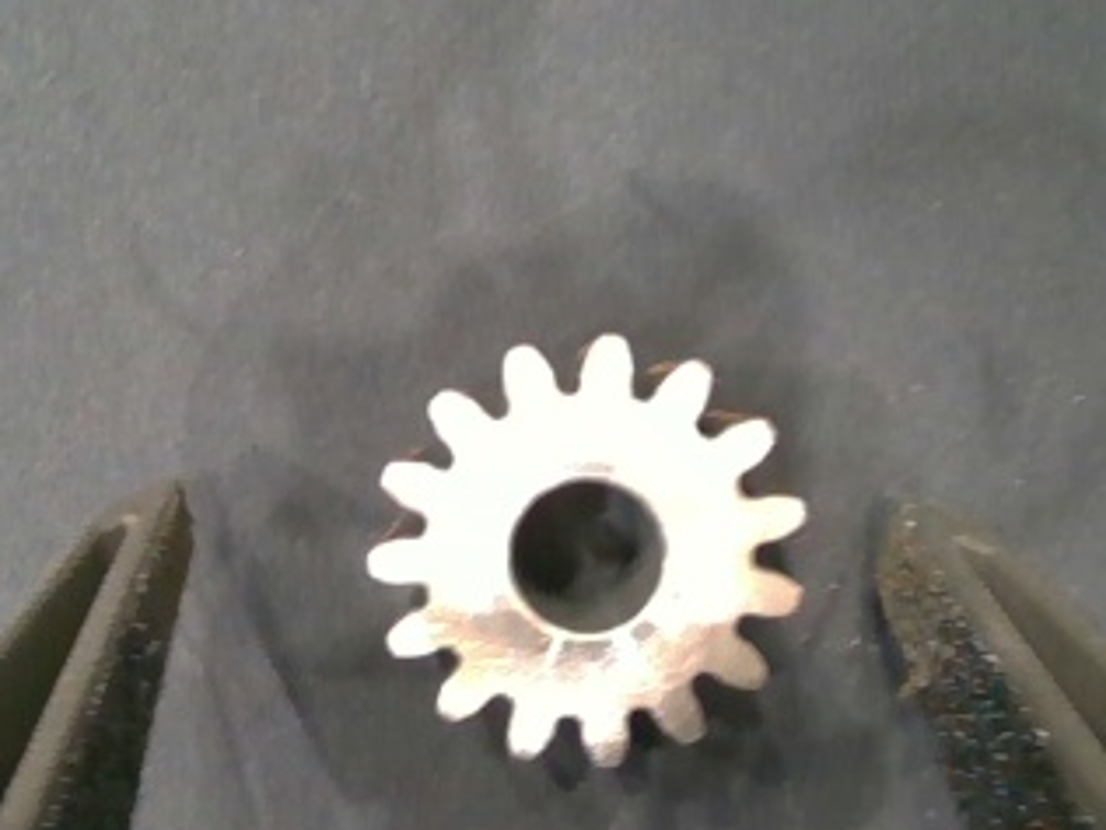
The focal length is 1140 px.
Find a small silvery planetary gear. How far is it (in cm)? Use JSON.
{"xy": [586, 572], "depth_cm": 12.9}
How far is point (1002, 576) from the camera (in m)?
0.10
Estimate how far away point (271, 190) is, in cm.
13.1
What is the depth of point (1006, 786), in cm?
9.3
